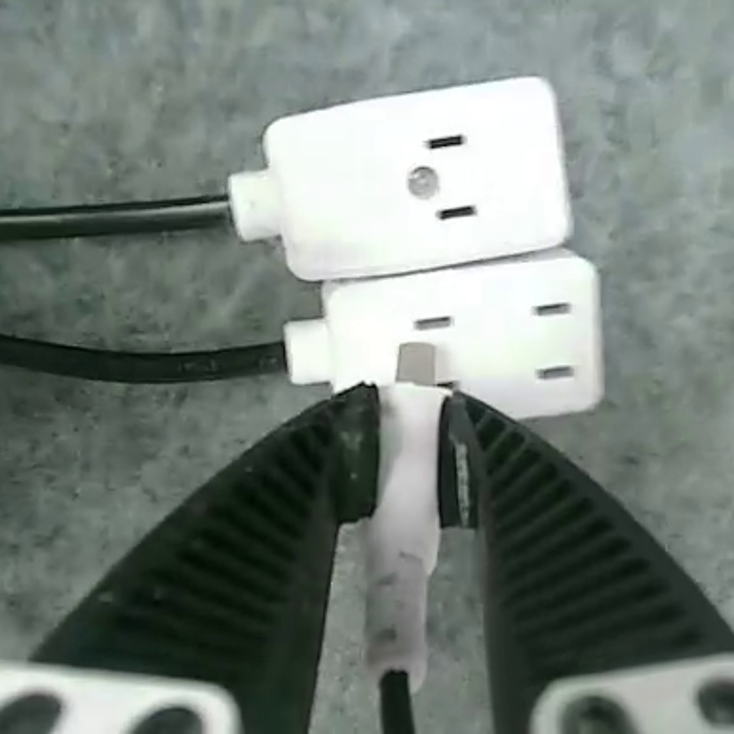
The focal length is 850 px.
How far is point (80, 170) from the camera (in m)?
0.149
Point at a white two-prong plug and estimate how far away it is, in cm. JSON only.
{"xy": [400, 516], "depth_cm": 12.6}
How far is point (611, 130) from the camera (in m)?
0.174
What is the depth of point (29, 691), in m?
0.071
